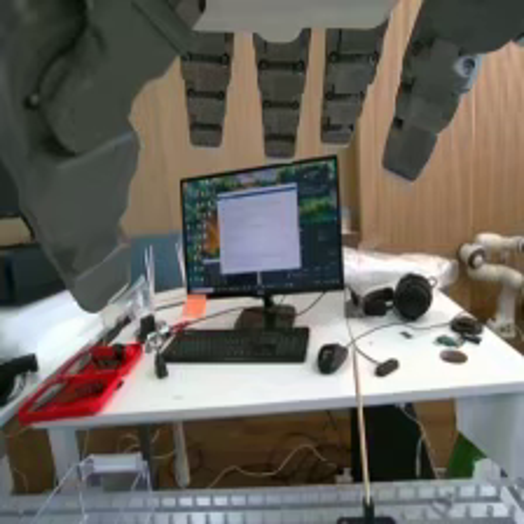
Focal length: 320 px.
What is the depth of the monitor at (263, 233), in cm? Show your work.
Physical span ≈ 52.3 cm
Edge pixels: (186, 240), (337, 228)
Apparent span = √((337 − 186)² + (240 − 228)²) = 151 px
Distance from the camera = focal length × physical span / apparent span = 320 × 52.3 / 151 = 110.8 cm
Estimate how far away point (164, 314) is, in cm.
132.0
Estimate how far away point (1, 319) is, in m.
1.014
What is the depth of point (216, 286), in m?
1.118
